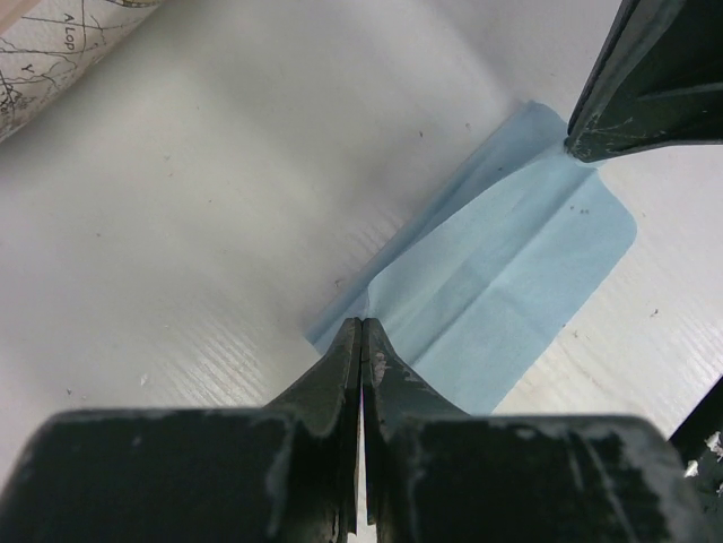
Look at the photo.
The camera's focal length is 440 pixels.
Find out if the spot at (x=180, y=393) is farther than 3.5 inches from the camera
Write 1 for yes and 0 for no.
Answer:
1
From the camera, how far is the spot at (x=349, y=248)? Round it. Write numbers in words.
Answer:
Seven inches.
The spot at (x=349, y=248) from the spot at (x=71, y=76), distance? Round it. Write numbers in words.
Answer:
Four inches.
Is distance camera to the spot at (x=255, y=285) smaller than 2.8 inches? Write 1 for yes and 0 for no.
Answer:
0
From where this photo was taken, how far away is the spot at (x=102, y=267)? Round it. Write numbers in words.
Answer:
Six inches.
